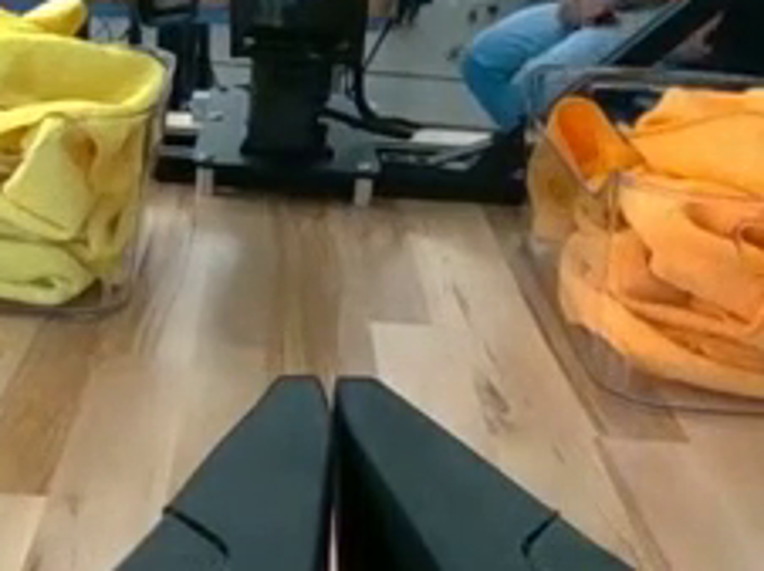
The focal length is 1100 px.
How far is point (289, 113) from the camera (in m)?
0.748
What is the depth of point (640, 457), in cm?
46.1
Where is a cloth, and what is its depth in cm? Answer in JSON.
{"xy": [752, 265], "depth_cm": 48.1}
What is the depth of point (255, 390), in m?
0.496
